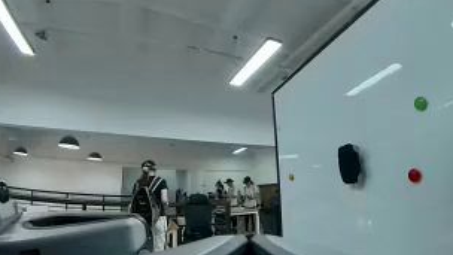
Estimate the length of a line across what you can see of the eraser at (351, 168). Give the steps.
True size ≈ 11.9 cm
Edges: (348, 143), (353, 185)
Size in pixels = √((353 - 348)² + (185 - 143)²) = 42 px
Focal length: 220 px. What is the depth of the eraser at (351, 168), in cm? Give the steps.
Depth = focal length × true size / size in pixels = 220 × 11.9 / 42 = 62.3 cm
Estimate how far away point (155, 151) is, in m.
5.114
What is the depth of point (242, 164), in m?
5.346
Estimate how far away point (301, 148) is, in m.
0.894
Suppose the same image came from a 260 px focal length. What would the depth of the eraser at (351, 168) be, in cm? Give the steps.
Depth = focal length × true size / size in pixels = 260 × 11.9 / 42 = 73.7 cm
